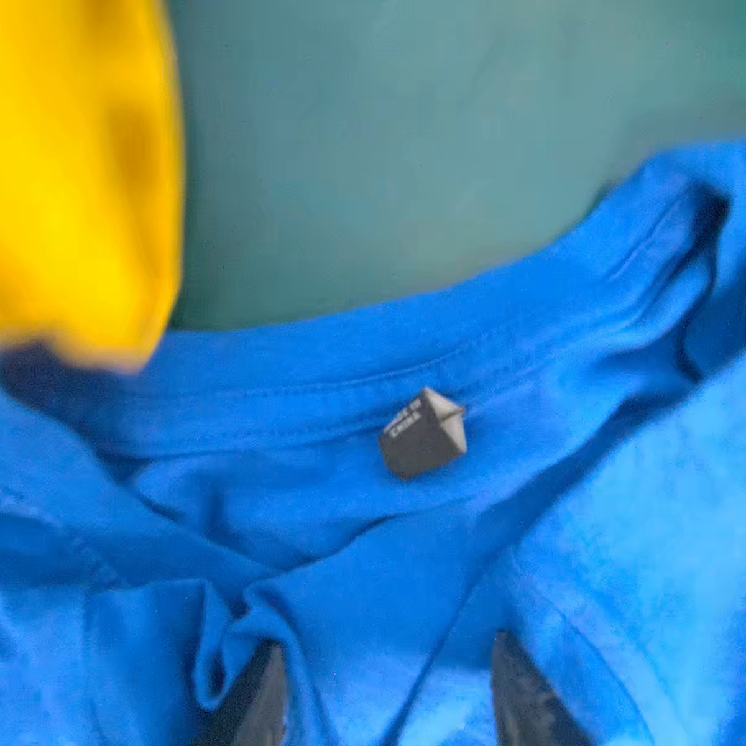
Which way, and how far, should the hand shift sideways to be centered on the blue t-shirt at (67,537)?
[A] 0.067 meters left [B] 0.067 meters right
[A]
